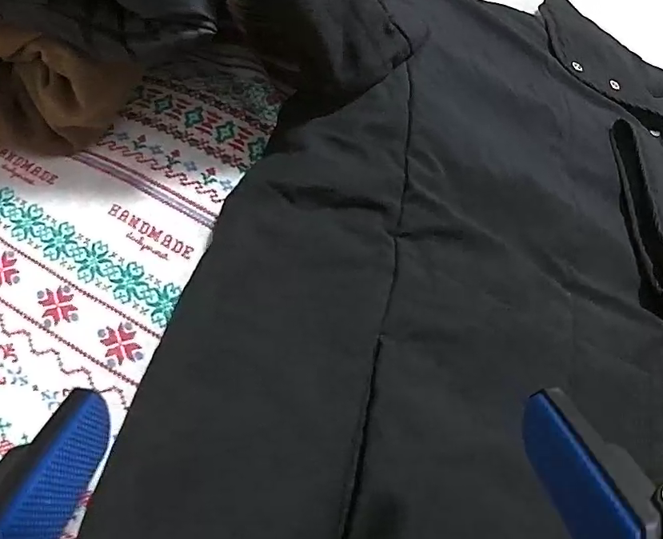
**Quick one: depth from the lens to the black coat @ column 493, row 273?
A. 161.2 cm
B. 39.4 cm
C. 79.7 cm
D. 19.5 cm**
D.

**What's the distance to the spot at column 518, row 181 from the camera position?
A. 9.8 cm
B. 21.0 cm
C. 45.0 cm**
B.

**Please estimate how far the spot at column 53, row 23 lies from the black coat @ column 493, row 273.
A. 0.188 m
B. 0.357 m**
A.

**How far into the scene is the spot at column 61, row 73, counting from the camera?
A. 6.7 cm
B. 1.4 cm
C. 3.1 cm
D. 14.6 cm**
D.

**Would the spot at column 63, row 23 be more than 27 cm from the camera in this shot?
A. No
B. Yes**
A.

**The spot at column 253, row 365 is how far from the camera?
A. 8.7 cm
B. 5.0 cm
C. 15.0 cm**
C.

